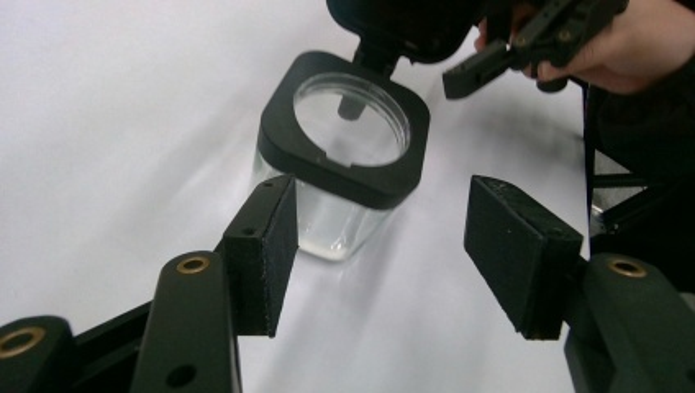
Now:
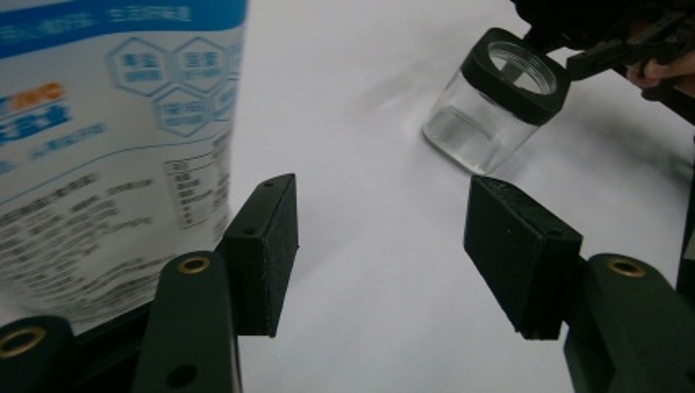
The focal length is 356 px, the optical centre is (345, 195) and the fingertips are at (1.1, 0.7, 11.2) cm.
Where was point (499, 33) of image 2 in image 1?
[312, 63]
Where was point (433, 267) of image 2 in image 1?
out of view
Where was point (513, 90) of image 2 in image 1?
[341, 175]
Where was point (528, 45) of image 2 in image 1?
[362, 67]
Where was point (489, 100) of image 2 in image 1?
[316, 187]
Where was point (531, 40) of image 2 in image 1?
[366, 58]
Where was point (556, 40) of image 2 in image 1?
[399, 52]
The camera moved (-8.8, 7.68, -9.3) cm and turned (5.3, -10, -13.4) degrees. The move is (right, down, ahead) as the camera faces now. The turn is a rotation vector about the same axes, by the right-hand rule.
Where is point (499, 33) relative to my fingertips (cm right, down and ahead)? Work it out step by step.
Match in image 1: (312, 63)
Lens distortion: small
Corrected for the turn = (312, 63) rotated by (-5.3, 10, 13.4) degrees = (401, 102)
Shift in x = 401 - 499 = -98 px
Pixels from centre = 401 - 345 = 56 px
Depth = (focal length × move right - pixels from centre × move ahead) / shift = (356 × (-8.8) - 56 × (-9.3)) / (-98) = (-3132.8 - (-520.8)) / (-98) = -2612 / (-98) = 26.7 cm
Right of the camera ≈ 11.6 cm
Down from the camera ≈ -12.3 cm
Offset = (right, down, depth) - fingertips = (11.6, -12.3, 26.7) - (1.1, 0.7, 11.2) = (10.5, -13.0, 15.5) cm
Between the fingers? no
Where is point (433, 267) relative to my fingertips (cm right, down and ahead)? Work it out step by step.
Match in image 1: out of view, so can't triangulate
Depth by eye ≈ 23.5 cm
Right of the camera = (x - centre x) × depth / focal length = (433 - 345) × 23.5 / 356 = 5.8 cm
Down from the camera = (y - centre y) × depth / focal length = (267 - 195) × 23.5 / 356 = 4.8 cm
Offset = (right, down, depth) - fingertips = (5.8, 4.8, 23.5) - (1.1, 0.7, 11.2) = (4.7, 4.1, 12.3) cm
Between the fingers? no
